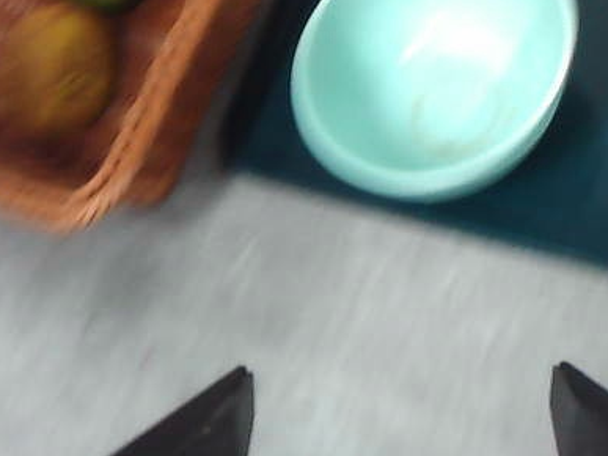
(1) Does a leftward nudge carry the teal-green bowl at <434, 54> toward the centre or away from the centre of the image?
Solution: Toward the centre
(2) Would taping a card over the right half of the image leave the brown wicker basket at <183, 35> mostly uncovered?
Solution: Yes
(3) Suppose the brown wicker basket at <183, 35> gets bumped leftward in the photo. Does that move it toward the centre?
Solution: No
